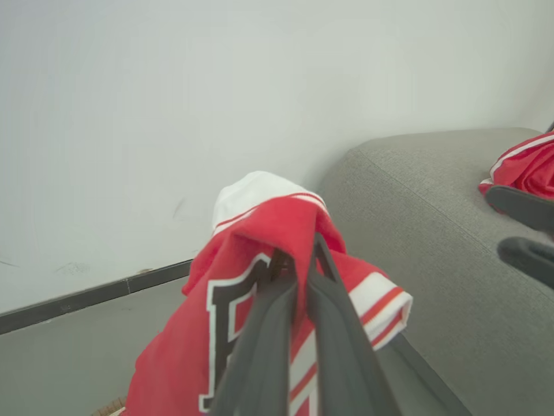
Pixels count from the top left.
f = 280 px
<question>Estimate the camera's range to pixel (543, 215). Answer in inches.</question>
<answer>4.6 inches from the camera.</answer>
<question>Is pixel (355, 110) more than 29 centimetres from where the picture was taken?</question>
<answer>Yes</answer>
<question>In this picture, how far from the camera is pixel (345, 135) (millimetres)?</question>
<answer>Maybe 572 millimetres.</answer>
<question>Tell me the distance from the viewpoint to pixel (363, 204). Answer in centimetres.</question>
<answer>It's 49.5 centimetres away.</answer>
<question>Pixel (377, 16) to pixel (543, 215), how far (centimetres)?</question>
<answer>That's roughly 42.6 centimetres.</answer>
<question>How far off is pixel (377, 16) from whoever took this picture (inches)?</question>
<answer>Close to 16.3 inches.</answer>
